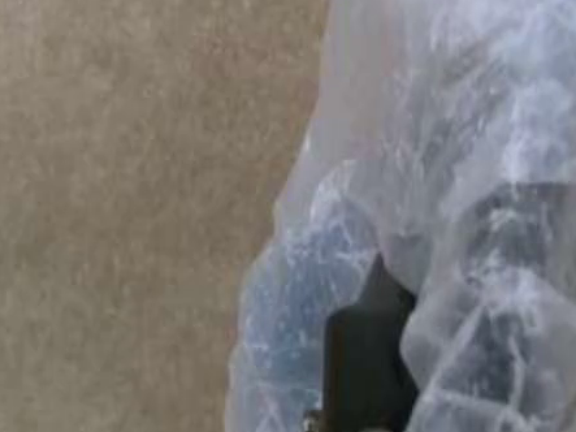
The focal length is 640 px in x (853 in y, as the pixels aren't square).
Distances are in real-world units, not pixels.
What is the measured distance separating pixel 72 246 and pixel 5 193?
0.156 feet

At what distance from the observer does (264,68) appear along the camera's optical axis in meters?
0.440

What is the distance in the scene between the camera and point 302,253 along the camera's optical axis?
0.484 feet

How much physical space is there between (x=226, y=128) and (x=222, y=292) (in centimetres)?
8.3

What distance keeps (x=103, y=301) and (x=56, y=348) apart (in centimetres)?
3.4

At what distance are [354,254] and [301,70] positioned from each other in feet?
1.011

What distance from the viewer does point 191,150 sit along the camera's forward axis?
1.393ft

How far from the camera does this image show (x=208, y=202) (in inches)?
16.40

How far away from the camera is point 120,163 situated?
0.420 m

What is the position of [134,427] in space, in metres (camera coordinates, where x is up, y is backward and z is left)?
(-0.094, -0.379, 0.090)

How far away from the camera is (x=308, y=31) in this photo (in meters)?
0.445

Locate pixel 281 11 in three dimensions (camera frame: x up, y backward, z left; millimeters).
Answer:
(104, -448, 3)

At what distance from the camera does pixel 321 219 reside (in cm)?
14.8

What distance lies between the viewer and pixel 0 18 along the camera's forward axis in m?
0.436

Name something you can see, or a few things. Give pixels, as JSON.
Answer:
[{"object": "trash bin", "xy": [493, 256]}]
